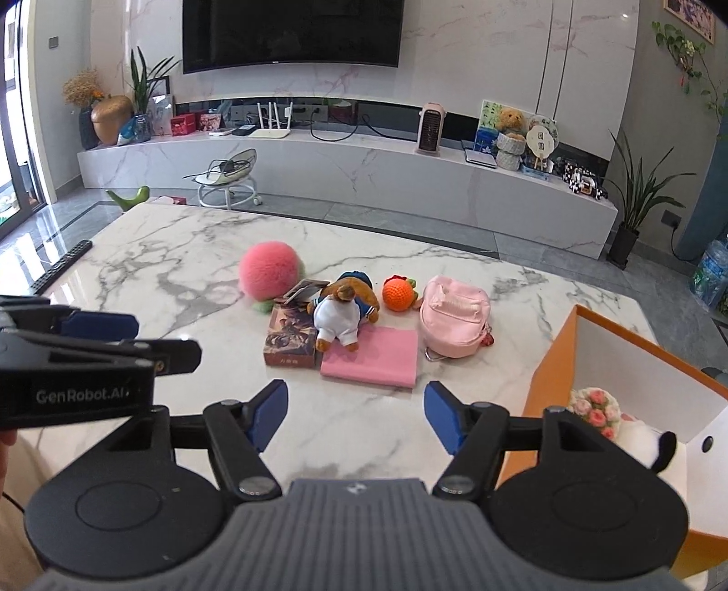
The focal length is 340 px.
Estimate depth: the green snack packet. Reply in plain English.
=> I don't see any green snack packet in this image.
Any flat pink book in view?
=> yes
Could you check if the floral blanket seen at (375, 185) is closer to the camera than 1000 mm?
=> I can't answer that: there isn't a floral blanket in the photo.
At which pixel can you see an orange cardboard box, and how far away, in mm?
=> (553, 364), 308 mm
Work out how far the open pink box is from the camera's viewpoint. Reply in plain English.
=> I can't spot any open pink box.
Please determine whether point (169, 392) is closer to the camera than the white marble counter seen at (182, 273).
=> yes
